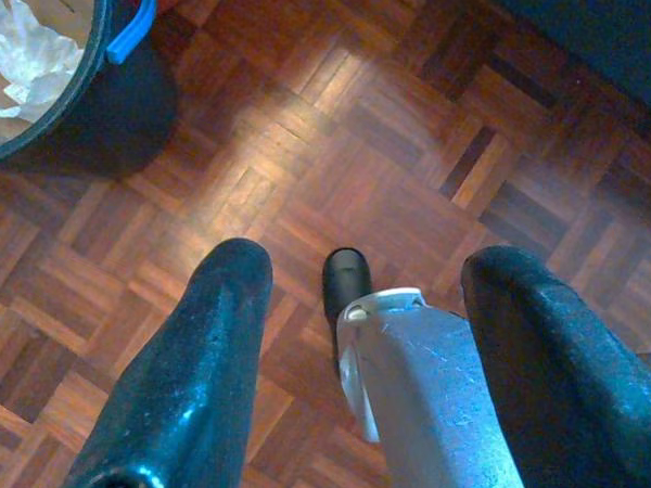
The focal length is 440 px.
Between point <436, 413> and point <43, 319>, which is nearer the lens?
point <436, 413>
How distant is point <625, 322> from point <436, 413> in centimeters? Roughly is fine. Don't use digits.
sixty-eight centimetres
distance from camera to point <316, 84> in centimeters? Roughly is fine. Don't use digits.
sixty-four centimetres
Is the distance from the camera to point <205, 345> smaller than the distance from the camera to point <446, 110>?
yes
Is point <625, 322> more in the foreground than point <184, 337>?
no
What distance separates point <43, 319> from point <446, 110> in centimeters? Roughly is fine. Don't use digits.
sixty-seven centimetres
